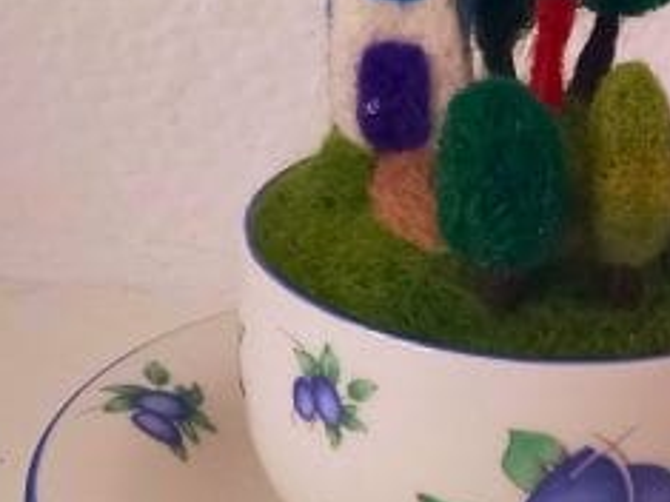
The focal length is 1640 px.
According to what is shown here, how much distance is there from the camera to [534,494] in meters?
0.34

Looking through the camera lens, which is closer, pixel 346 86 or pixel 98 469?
pixel 346 86

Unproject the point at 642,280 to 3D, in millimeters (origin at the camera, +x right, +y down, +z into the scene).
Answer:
(64, 6, 340)

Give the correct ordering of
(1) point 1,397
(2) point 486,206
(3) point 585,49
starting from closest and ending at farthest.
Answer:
(2) point 486,206 → (3) point 585,49 → (1) point 1,397

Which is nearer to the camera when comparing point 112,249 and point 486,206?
point 486,206

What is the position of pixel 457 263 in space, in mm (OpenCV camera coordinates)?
(25, 3, 337)

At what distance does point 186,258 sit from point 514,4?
0.80 ft

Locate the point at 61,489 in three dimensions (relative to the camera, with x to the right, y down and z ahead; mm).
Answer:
(-65, 57, 407)

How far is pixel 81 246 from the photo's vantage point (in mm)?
588

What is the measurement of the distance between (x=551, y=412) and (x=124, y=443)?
0.14m

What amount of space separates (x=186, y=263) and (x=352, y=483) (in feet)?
0.77

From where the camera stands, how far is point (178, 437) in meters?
0.45

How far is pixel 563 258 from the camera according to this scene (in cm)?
34

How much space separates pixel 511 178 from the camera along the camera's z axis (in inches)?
12.0

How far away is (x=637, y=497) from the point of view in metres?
0.35

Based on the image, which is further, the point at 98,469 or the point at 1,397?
the point at 1,397

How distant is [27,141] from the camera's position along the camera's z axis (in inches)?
22.6

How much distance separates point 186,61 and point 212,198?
0.17 feet

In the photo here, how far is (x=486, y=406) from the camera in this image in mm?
336

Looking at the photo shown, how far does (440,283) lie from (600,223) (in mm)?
39

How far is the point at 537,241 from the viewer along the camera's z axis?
31 centimetres

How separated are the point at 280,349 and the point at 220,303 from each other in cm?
21

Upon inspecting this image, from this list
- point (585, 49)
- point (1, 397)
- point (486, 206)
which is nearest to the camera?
point (486, 206)
